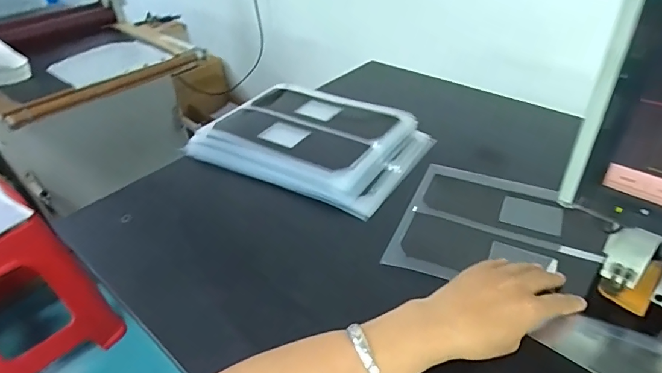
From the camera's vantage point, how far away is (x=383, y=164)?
1.969ft

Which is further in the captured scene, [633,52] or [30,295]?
[30,295]

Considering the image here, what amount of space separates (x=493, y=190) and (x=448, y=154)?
1.671 feet

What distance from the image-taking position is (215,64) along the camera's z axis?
5.724 ft

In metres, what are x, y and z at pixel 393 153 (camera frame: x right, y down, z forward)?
(0.091, -0.049, 0.625)

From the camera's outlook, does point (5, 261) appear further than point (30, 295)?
No

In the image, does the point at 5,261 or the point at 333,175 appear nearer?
the point at 333,175

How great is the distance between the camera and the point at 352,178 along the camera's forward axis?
568 mm

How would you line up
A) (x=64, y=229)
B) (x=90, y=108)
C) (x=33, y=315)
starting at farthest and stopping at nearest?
1. (x=33, y=315)
2. (x=90, y=108)
3. (x=64, y=229)

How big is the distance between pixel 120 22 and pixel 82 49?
33.1 centimetres

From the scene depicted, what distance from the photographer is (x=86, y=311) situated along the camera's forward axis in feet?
3.748

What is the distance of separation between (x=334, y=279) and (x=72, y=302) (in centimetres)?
88.2

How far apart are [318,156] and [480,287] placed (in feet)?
1.099

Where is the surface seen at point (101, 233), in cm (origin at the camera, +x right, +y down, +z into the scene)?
(-28.4, 5.8, 53.1)

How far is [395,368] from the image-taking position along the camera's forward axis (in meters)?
0.338

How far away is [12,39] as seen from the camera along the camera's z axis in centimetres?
118.5

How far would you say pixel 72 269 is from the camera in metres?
1.066

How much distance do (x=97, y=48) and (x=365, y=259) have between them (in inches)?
41.80

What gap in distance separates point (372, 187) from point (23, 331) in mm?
1275

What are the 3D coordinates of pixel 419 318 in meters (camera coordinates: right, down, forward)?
(0.073, 0.108, 0.352)

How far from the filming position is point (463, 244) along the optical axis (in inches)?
23.36

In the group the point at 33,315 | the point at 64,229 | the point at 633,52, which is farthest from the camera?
the point at 33,315

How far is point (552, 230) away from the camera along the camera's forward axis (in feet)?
1.653
